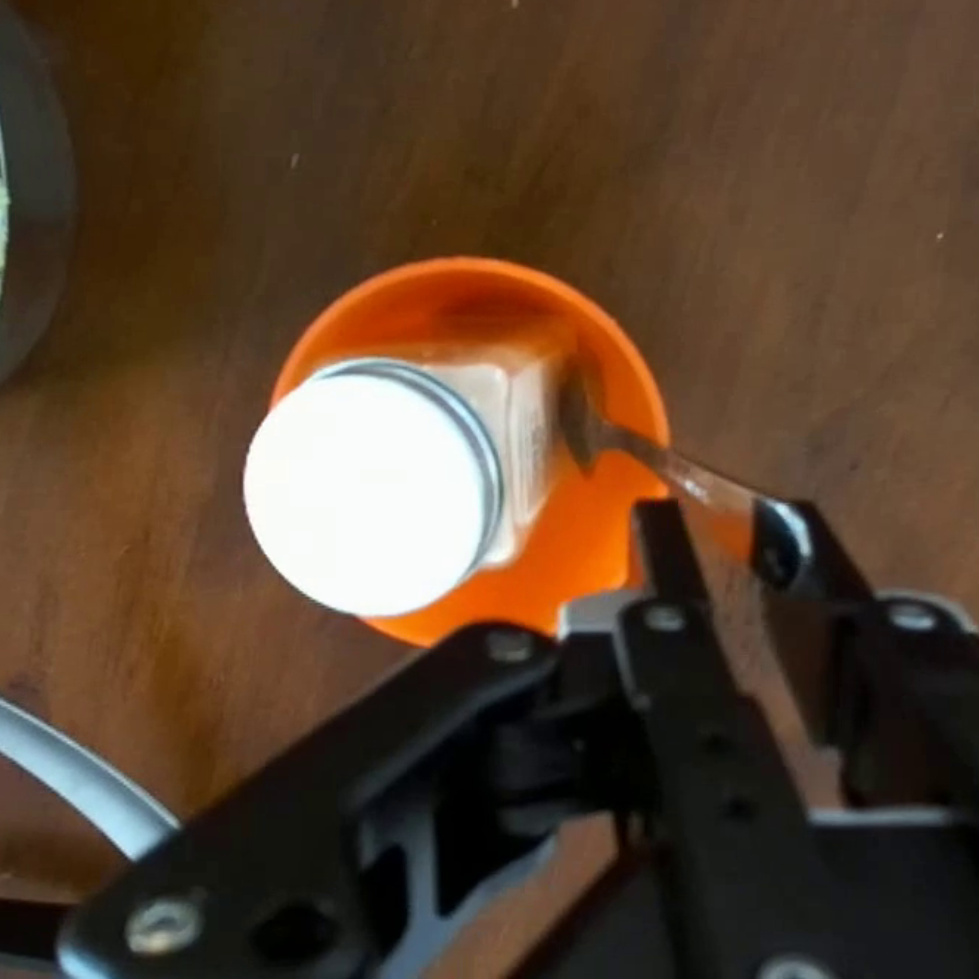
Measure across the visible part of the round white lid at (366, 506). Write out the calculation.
Actual size ≈ 4.3 cm
Edge pixels: (366, 373), (366, 615)
Size in pixels = 615 - 373 = 242 px
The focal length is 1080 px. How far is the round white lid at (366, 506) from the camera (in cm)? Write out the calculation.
Depth = focal length × actual size / size in pixels = 1080 × 4.3 / 242 = 19.2 cm
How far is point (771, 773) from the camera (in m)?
0.09
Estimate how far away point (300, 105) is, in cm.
27.2
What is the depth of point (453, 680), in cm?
11.4
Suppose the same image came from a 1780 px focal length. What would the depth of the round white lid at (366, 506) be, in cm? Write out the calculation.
Depth = focal length × actual size / size in pixels = 1780 × 4.3 / 242 = 31.6 cm
